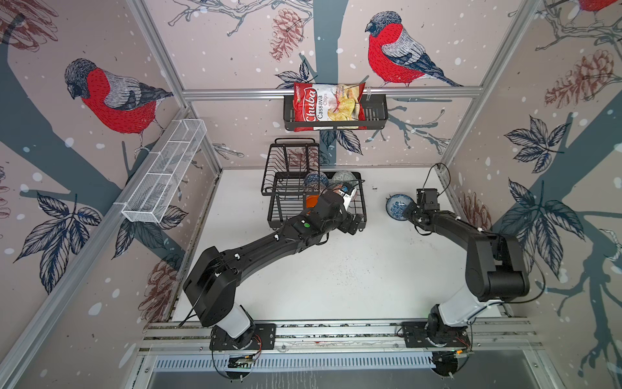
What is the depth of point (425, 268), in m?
0.906
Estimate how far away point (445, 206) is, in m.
1.096
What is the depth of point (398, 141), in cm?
118.9
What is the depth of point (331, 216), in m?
0.629
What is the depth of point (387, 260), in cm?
91.1
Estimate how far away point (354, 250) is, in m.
0.941
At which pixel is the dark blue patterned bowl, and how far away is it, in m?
(316, 180), 1.140 m
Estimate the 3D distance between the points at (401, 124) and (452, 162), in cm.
36.3
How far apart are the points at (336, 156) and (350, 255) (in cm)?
55.2
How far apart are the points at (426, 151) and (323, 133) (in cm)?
55.1
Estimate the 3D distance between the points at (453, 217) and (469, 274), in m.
0.177
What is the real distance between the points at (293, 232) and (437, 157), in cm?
100.7
